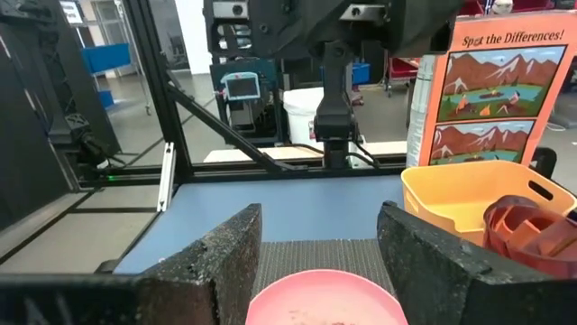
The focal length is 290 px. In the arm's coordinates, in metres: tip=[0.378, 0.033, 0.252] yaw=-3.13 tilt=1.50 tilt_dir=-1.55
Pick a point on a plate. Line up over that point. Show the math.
Plate: at (325, 298)
Spot straight below the gripper: below the image
Error right in the image ≈ 0.008 m
Error up in the image ≈ 0.167 m
Image right, in the arm's axes = (cos(yaw), sin(yaw)) = (cos(-3.13), sin(-3.13)) = (-1.000, -0.012)
Image up, in the arm's axes = (-sin(yaw), cos(yaw)) = (0.012, -1.000)
Move = error right × image right + error up × image up = 0.008 × (-1.000, -0.012) + 0.167 × (0.012, -1.000) = (-0.006, -0.167) m
Target = tip + move = (0.378, 0.033) + (-0.006, -0.167) = (0.372, -0.134) m
Length of the move = √((-0.006)² + (-0.167)²) = 0.167 m
Lined up to begin with (within 0.02 m)? 0.167 ≥ 0.02, so no
